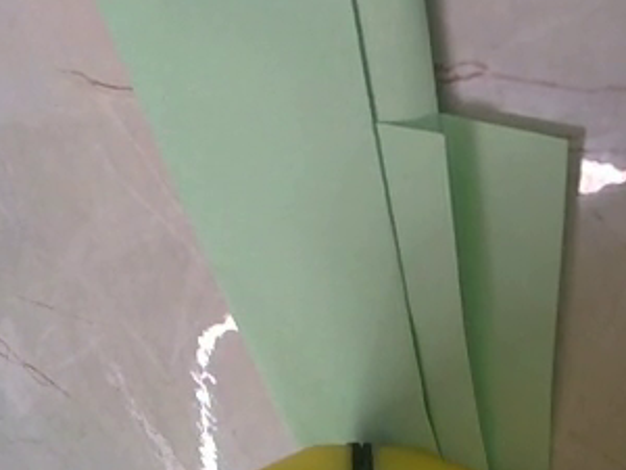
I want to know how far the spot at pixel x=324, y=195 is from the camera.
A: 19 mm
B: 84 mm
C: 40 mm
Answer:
B
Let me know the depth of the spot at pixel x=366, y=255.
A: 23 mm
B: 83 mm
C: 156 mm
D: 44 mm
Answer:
B
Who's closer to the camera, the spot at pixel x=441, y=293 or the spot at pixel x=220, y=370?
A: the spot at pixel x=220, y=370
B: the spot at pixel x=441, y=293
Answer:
B
